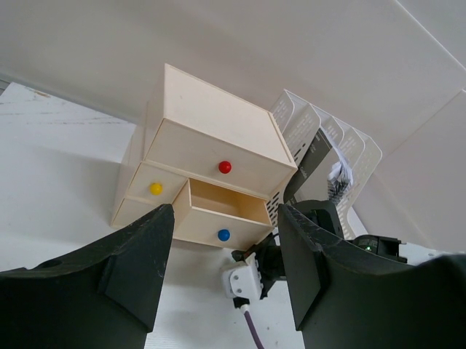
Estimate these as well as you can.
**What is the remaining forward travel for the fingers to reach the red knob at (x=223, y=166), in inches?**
7.8 inches

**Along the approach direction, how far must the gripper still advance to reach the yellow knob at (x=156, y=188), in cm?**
17.9 centimetres

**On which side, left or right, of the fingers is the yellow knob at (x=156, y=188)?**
Left

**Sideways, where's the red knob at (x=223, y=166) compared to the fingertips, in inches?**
0.4 inches to the left

